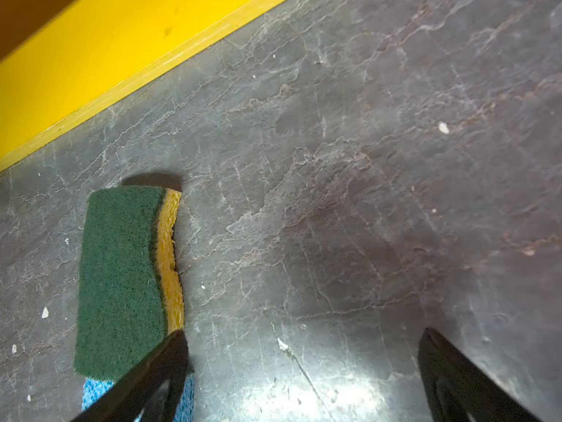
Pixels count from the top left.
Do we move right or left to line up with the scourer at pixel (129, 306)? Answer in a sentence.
The answer is left.
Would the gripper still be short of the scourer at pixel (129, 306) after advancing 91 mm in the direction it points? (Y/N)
N.
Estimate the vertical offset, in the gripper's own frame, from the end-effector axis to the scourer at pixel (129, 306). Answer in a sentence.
It's 31 mm down.
